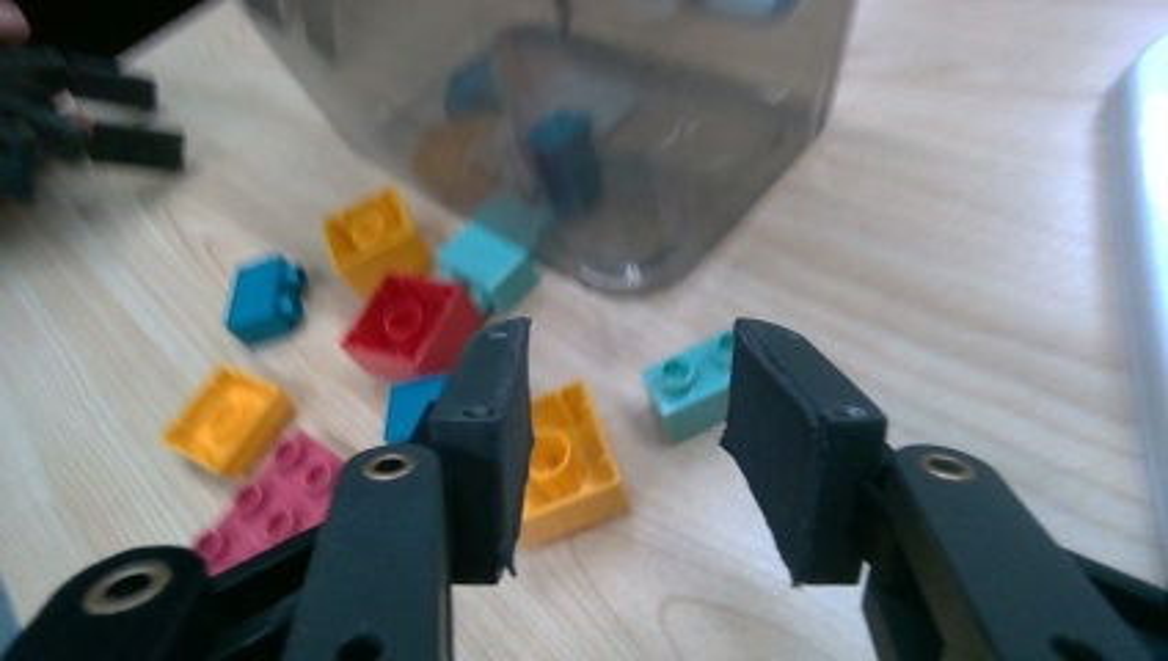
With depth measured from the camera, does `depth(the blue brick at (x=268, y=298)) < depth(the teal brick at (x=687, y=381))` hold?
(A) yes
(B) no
(B) no

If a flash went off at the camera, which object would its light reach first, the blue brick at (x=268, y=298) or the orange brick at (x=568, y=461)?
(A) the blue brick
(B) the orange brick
(B) the orange brick

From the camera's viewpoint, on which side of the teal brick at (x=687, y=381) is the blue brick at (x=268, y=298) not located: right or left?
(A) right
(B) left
(A) right

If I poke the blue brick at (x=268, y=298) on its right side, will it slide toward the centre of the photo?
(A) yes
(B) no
(B) no

